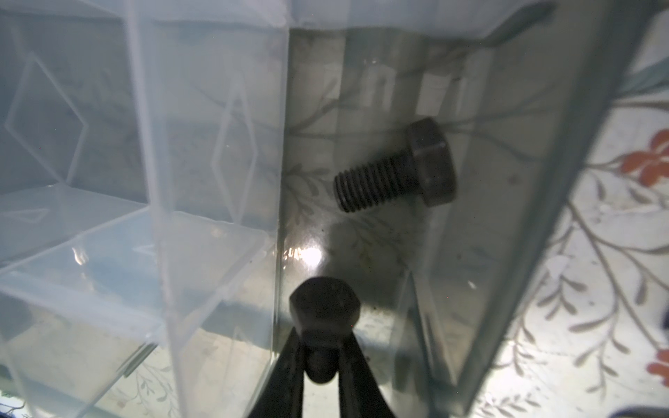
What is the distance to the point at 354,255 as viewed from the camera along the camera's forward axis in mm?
99

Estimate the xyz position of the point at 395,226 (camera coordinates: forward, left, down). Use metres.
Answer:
(0.091, -0.028, 0.008)

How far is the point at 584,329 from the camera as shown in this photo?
0.088 m

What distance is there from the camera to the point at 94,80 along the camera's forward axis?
0.103 metres

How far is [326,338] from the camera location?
0.077m

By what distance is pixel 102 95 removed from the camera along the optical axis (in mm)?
105

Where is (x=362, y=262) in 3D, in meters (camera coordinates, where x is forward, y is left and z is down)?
(0.099, -0.017, 0.023)

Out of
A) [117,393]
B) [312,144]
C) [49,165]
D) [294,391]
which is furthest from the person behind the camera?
[117,393]

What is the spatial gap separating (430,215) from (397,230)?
13 millimetres

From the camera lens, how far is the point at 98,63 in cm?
10.0

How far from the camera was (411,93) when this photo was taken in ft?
0.251

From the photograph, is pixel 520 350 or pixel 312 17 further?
pixel 520 350

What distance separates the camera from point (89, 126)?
0.112m

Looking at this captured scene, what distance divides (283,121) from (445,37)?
0.057 m

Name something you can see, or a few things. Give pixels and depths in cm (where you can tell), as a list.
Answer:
- black screw [324, 307]
- loose screw [398, 170]: 6.7 cm
- case [543, 188]

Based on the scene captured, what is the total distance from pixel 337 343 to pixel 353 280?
29mm

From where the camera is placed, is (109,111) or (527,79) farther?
(109,111)

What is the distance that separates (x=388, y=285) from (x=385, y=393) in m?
0.059
